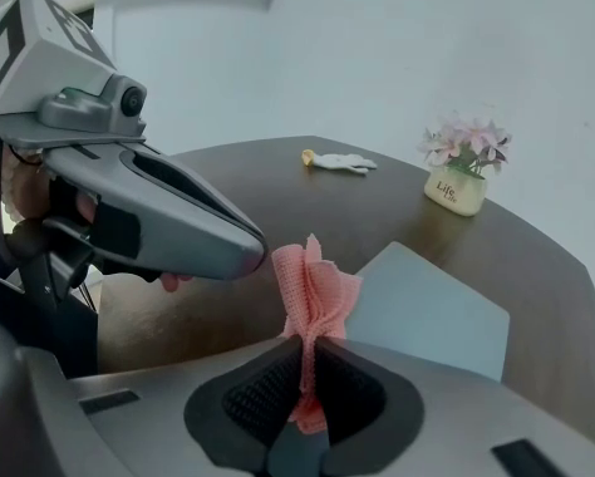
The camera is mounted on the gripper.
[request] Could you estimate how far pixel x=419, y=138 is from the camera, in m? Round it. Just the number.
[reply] 0.55
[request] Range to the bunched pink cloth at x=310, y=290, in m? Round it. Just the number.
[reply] 0.12
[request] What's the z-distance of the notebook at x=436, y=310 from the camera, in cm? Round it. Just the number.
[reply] 14
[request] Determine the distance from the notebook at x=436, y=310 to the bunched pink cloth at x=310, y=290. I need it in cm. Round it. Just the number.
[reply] 13
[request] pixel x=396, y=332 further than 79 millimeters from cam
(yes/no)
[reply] Yes
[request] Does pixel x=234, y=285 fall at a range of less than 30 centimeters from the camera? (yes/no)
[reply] Yes
